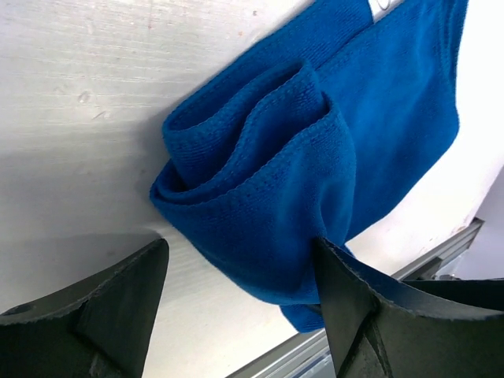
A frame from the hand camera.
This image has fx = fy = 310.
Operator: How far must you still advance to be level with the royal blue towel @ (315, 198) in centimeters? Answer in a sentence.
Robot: The royal blue towel @ (315, 198) is 0.9 centimeters ahead.
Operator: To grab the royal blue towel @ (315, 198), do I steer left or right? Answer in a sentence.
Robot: The answer is right.
